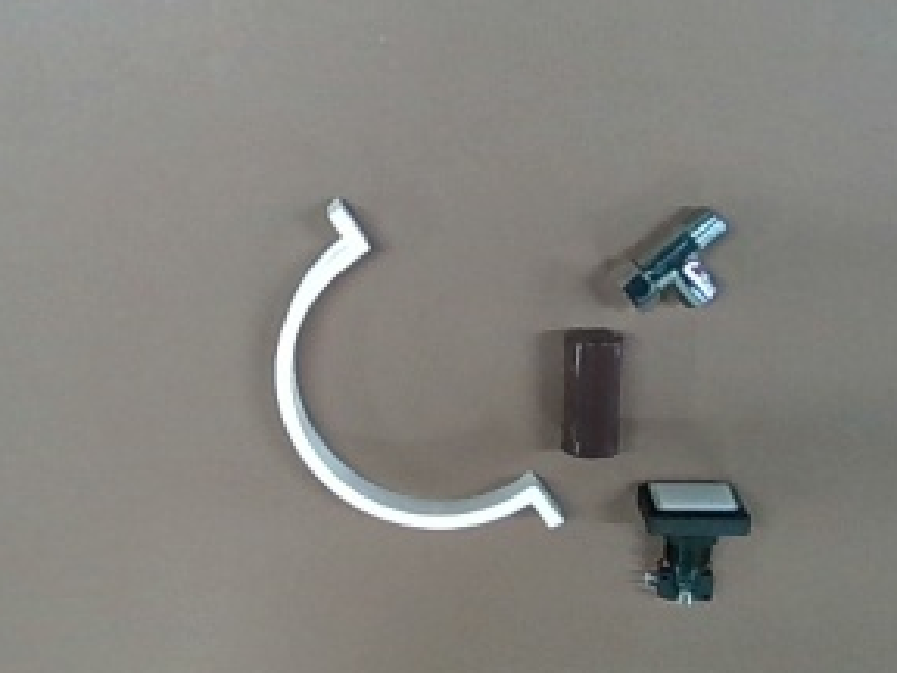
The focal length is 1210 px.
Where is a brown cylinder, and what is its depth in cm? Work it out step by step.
Position in the image: (596, 350)
Edges: (589, 456), (594, 329)
Span in pixels = √((594 − 589)² + (456 − 329)²) = 127 px
Actual span ≈ 6.4 cm
Depth = focal length × actual span ÷ span in pixels = 1210 × 6.4 ÷ 127 = 61.0 cm
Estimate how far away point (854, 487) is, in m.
0.624
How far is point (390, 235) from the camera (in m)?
0.609
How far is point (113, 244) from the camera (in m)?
0.619
